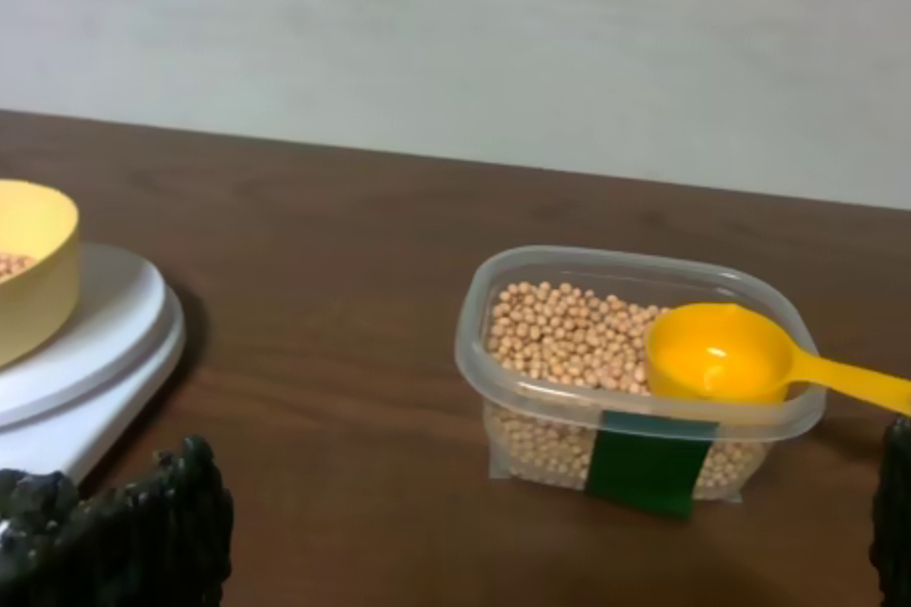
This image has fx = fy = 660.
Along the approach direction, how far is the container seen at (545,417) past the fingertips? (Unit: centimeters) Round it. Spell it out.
Thirteen centimetres

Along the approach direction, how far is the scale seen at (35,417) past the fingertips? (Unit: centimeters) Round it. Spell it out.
Fifteen centimetres

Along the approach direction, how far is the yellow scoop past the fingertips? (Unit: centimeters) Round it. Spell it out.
Nineteen centimetres

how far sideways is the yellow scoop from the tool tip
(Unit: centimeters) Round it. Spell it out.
Nine centimetres to the right

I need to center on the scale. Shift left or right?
Left

